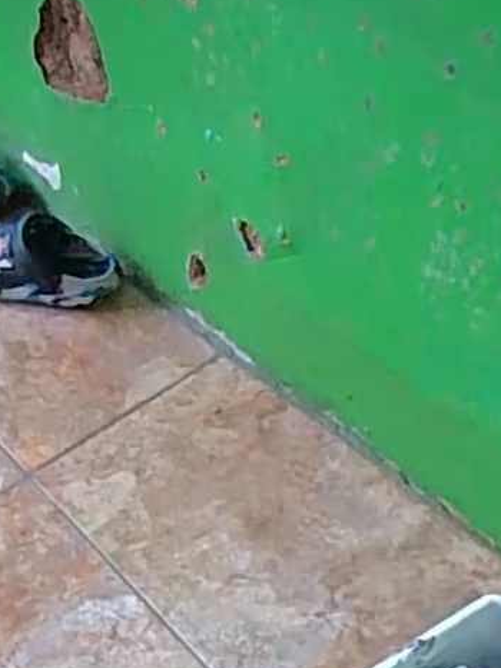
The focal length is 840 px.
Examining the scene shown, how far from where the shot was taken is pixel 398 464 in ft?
2.374

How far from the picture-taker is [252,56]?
0.641 m

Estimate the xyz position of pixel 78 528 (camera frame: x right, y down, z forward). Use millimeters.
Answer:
(-140, 158, 666)

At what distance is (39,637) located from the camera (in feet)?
1.951

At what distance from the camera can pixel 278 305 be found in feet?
2.475

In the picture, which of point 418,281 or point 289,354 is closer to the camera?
point 418,281

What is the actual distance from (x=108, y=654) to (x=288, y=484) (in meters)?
0.210

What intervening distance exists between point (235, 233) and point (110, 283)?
0.577 ft

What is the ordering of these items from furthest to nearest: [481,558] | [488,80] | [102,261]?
[102,261] → [481,558] → [488,80]

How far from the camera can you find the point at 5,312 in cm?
84.2

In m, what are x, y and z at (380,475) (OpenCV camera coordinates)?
(0.109, 0.121, 0.726)

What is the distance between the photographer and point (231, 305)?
80.4 centimetres

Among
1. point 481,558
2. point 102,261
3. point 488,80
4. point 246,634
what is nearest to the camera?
point 488,80

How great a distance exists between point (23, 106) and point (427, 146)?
51.6 cm

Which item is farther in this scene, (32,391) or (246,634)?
(32,391)

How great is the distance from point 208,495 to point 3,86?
1.714 feet

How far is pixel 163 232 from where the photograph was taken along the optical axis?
83.5 cm

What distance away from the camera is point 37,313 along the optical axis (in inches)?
33.13

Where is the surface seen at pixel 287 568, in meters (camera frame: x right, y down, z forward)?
(0.028, 0.183, 0.649)

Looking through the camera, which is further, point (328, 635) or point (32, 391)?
point (32, 391)

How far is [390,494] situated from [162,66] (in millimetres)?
401

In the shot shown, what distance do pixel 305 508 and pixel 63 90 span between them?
47.6 centimetres

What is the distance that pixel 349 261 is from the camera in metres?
0.655
